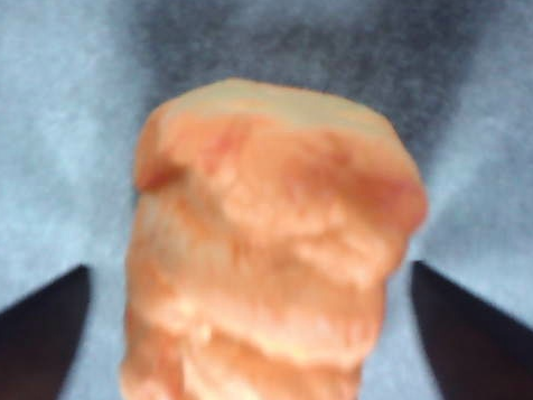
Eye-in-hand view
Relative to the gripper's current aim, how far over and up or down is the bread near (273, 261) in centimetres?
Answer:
0.3 right and 2.4 up
